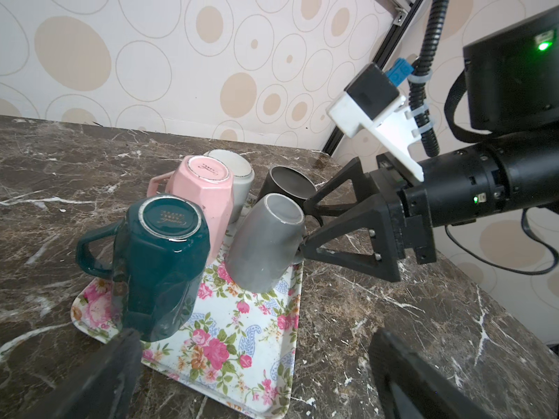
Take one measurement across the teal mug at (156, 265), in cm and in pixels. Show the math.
Actual span ~ 9.4 cm
Edges: (112, 294), (208, 234)
Apparent span = sqrt((208 - 112)**2 + (294 - 234)**2) = 113 px
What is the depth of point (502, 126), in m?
0.17
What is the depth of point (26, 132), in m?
0.36
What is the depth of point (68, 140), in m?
0.39
